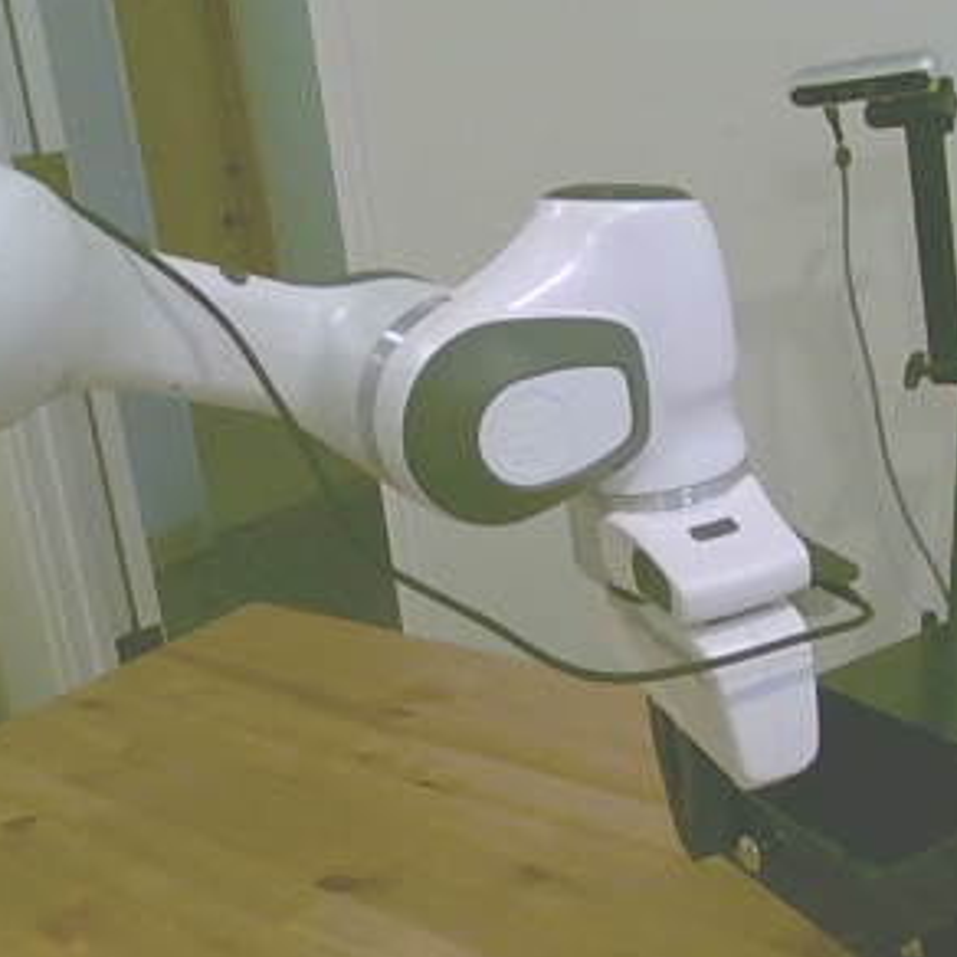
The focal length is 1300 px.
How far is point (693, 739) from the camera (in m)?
0.632
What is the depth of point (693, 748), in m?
0.636
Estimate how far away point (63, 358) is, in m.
0.465
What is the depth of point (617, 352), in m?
0.525
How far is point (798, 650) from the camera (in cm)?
54.8
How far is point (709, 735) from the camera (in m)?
0.581
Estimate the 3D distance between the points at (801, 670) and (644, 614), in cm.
10.4
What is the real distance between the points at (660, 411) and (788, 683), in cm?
12.7
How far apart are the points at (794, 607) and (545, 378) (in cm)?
15.1
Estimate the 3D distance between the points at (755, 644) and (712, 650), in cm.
1.9
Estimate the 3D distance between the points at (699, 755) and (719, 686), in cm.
11.0
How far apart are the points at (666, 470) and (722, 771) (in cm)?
17.7
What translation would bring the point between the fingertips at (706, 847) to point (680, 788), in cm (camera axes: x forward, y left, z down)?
-1.8, 1.7, -3.6
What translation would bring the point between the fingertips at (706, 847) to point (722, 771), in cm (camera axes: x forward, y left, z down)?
-3.1, -0.2, -4.7
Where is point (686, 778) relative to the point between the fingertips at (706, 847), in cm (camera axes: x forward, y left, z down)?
-3.2, 1.6, -4.4
